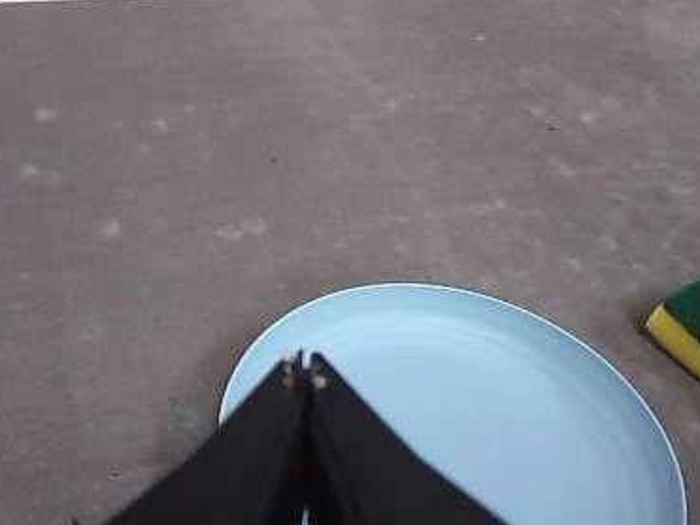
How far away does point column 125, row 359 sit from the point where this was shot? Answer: 42.9cm
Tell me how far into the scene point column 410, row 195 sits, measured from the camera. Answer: 57.8cm
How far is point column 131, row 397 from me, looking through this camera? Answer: 41.1cm
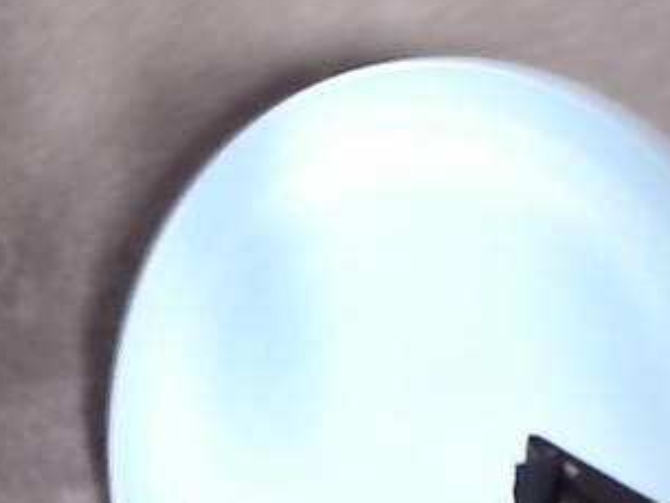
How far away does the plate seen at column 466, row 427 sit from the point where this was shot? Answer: 27.9cm
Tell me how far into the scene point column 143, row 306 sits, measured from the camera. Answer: 24.0cm
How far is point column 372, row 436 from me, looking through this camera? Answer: 26.8cm
